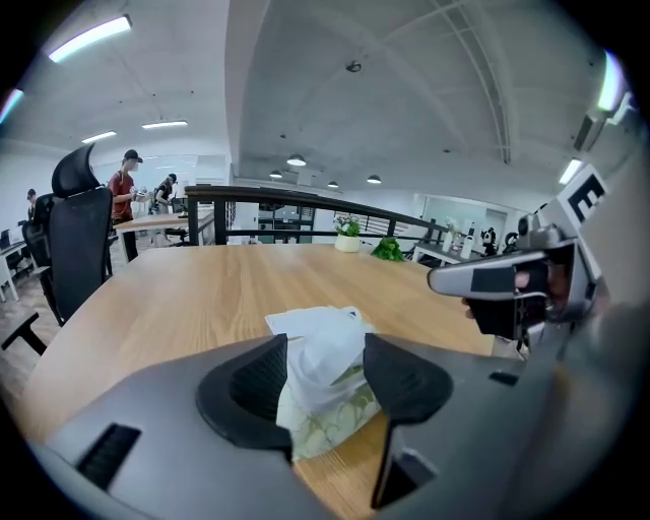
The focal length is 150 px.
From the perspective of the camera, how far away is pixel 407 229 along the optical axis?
15.175ft

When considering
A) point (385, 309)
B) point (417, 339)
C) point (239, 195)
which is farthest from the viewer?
point (239, 195)

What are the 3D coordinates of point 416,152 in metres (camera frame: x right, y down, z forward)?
(2.967, -3.444, 3.898)

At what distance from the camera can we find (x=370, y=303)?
1.112ft

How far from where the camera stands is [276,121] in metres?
3.058

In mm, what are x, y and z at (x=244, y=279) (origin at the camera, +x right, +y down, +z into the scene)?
(-200, 50, 358)

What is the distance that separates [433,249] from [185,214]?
8.596 ft

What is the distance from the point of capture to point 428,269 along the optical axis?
656mm

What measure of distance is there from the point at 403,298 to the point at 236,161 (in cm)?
515.9

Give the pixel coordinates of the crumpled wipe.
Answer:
(319,345)

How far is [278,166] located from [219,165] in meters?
2.355

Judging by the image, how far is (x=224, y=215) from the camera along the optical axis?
71.7cm

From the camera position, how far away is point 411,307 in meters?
0.335

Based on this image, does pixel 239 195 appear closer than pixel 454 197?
Yes

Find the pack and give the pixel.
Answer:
(334, 416)

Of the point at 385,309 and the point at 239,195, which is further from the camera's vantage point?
the point at 239,195

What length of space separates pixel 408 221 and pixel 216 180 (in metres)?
5.431

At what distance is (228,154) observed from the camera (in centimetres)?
348.3

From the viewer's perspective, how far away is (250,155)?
466.8cm
